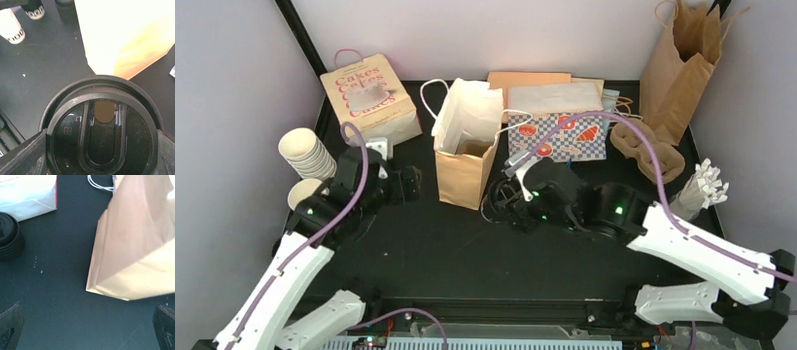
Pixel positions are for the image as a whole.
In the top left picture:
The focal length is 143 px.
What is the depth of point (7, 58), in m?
0.46
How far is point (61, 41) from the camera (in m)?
0.47
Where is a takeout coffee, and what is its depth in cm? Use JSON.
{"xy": [101, 120], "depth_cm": 9.3}
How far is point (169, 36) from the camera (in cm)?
29.4
